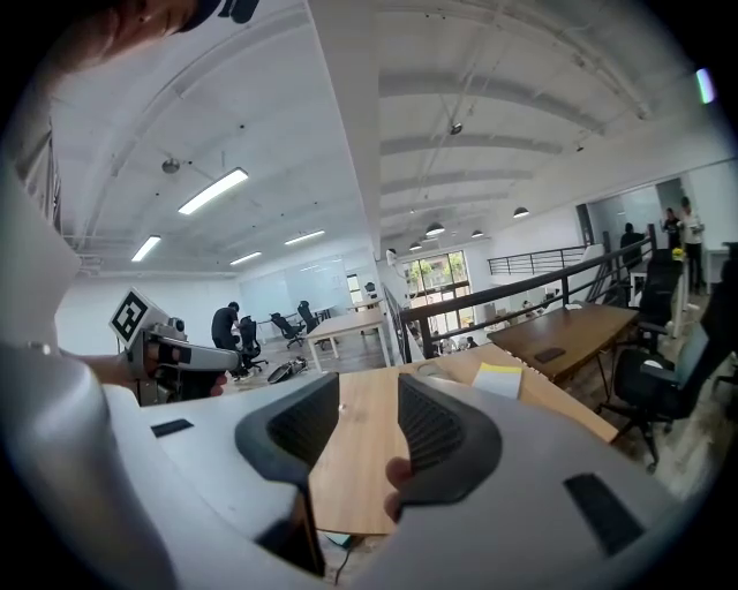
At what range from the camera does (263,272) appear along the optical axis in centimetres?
553.8

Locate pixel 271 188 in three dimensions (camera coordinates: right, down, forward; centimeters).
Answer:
(-210.0, -220.1, 311.6)

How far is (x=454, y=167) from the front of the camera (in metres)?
3.442

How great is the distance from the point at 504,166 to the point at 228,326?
7.252 meters

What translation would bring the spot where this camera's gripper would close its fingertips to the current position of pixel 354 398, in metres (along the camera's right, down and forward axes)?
(-0.065, 0.455, 0.641)

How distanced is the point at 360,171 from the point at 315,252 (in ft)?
15.480

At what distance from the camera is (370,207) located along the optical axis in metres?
2.099

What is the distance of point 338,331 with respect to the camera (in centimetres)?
210.2

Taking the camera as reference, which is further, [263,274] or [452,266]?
[452,266]

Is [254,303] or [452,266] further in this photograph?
[452,266]

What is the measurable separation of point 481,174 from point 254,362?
731.7cm

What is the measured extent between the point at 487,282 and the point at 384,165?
6.060 meters

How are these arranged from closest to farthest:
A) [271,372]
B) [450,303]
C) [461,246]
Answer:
[450,303] < [271,372] < [461,246]

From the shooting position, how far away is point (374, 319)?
2212mm

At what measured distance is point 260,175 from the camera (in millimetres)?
2616

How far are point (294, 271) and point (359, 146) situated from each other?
17.178 feet

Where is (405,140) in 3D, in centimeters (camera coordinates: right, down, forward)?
(65.6, -280.5, 259.3)

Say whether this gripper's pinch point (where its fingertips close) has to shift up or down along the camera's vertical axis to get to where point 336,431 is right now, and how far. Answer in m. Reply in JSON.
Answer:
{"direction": "down", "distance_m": 0.481}

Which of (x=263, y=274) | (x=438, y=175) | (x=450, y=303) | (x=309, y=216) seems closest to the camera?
(x=450, y=303)

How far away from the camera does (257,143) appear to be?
189.2cm

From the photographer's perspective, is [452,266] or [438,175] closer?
[438,175]

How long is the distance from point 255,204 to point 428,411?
4803 millimetres

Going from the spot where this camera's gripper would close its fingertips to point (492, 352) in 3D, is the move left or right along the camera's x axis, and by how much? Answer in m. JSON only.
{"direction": "right", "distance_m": 0.681}

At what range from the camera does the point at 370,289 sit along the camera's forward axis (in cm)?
569.6

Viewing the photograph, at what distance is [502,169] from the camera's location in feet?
11.144

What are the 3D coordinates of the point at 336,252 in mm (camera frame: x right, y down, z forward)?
(-1122, -1275, 5650)

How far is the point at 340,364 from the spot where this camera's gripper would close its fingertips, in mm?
3091
